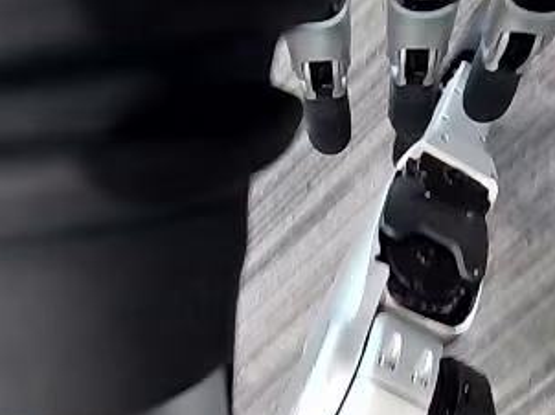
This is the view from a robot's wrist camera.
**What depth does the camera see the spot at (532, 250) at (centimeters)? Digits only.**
55.1

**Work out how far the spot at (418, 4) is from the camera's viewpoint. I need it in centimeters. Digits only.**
15.1

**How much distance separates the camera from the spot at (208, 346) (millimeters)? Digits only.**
72

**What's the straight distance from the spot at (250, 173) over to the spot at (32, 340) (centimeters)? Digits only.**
3.0

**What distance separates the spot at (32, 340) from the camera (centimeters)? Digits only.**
6.3

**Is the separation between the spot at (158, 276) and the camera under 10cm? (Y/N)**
Y.

